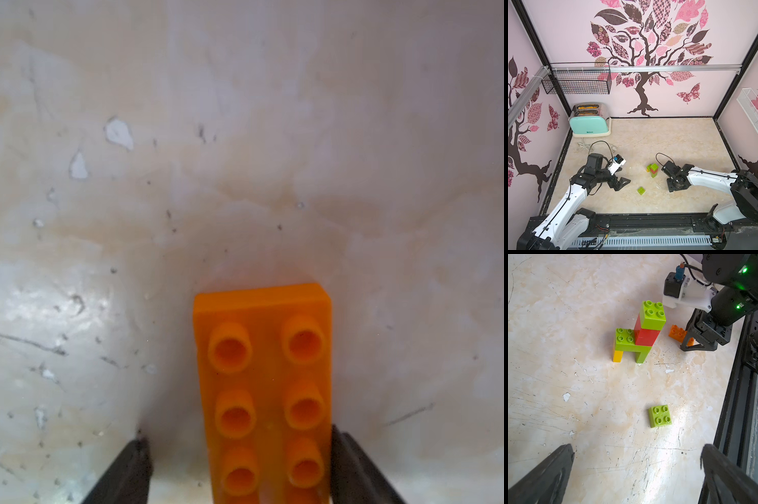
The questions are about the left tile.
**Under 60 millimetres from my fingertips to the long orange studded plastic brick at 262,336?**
yes

